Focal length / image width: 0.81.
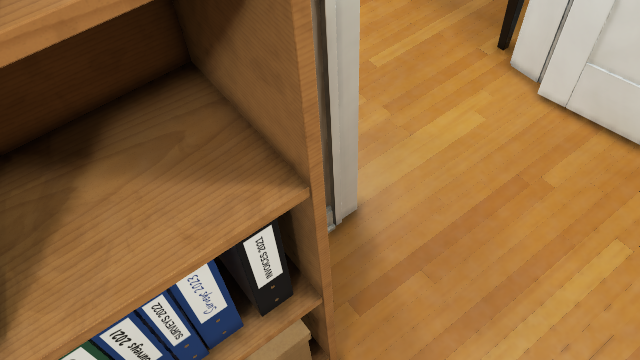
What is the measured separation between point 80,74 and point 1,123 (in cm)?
12.4

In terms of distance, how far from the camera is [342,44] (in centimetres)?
109.7

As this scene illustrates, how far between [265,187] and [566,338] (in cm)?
108.8

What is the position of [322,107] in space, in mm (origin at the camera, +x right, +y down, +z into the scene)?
(6, -169, 1217)

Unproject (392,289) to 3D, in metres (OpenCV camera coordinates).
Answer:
(0.208, 0.314, 1.495)

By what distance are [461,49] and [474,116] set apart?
363 mm

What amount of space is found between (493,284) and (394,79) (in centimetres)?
88.0

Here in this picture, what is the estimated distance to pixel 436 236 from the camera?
62.58 inches

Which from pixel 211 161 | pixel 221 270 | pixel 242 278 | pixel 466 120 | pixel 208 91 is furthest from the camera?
pixel 466 120

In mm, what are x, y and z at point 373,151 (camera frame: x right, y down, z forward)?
(184, -98, 1798)

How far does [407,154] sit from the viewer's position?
1.78 meters

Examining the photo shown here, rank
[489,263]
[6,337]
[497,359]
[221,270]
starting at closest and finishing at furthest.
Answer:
[6,337] → [221,270] → [497,359] → [489,263]

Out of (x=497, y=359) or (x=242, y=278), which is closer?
(x=242, y=278)

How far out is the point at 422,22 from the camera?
2195 mm

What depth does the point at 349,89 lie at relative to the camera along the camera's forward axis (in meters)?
1.22

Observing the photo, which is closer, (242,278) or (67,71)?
(67,71)

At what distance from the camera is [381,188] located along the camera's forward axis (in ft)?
5.59

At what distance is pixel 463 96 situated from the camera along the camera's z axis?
1.93 meters

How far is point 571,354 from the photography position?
1363 mm

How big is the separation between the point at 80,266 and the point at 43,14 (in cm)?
38.2

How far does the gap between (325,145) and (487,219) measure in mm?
617

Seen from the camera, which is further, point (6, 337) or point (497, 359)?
point (497, 359)

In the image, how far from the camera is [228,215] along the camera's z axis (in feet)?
2.20
